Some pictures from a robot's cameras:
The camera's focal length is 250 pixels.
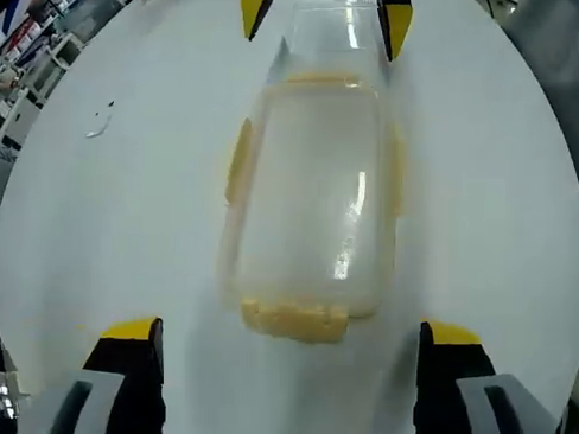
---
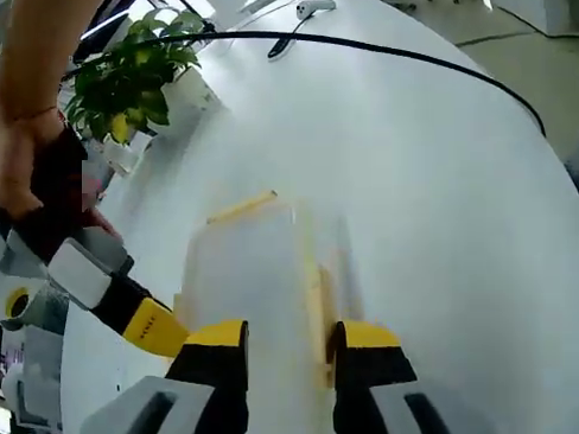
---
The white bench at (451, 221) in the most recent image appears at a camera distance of 16 cm.
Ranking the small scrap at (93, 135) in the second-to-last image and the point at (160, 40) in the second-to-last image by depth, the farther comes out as the point at (160, 40) in the second-to-last image.
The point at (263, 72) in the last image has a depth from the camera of 50 cm.
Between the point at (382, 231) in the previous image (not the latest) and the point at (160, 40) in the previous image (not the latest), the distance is 46 cm.
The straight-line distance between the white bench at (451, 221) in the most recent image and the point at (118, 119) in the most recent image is 56 cm.
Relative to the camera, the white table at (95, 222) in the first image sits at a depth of 21 cm.
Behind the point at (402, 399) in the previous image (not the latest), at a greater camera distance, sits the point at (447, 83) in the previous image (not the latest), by 6 cm.
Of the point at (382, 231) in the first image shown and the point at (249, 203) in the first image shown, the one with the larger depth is the point at (249, 203) in the first image shown.
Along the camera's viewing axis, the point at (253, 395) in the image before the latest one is 13 cm out.
